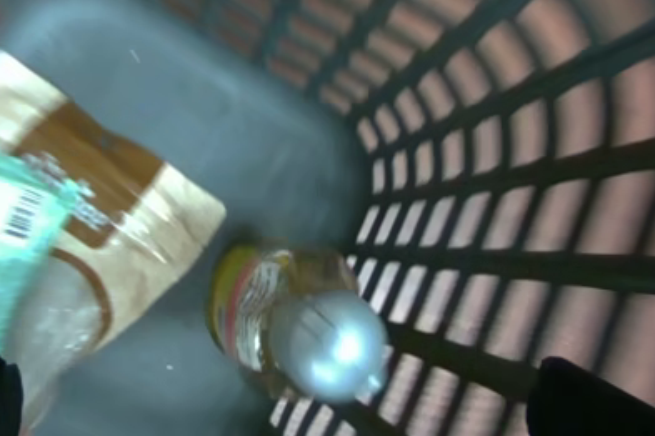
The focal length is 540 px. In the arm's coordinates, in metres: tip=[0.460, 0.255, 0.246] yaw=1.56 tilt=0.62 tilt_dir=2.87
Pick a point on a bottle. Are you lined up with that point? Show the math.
Bottle: at (292, 323)
Where the gripper would land if it went straight down: (189, 302)
Gap right in the picture ≈ 0.021 m
Gap up in the picture ≈ 0.004 m
Picture right, in the arm's axes = (cos(yaw), sin(yaw)) = (cos(1.56), sin(1.56)) = (0.011, 1.000)
Picture up, in the arm's axes = (-sin(yaw), cos(yaw)) = (-1.000, 0.011)
Move = gap right × picture right + gap up × picture up = 0.021 × (0.011, 1.000) + 0.004 × (-1.000, 0.011) = (-0.004, 0.021) m
Target = tip + move = (0.460, 0.255) + (-0.004, 0.021) = (0.456, 0.276) m
Distance to move = √((-0.004)² + 0.021²) = 0.021 m
Lined up (within 0.02 m)? 0.021 ≥ 0.02, so no
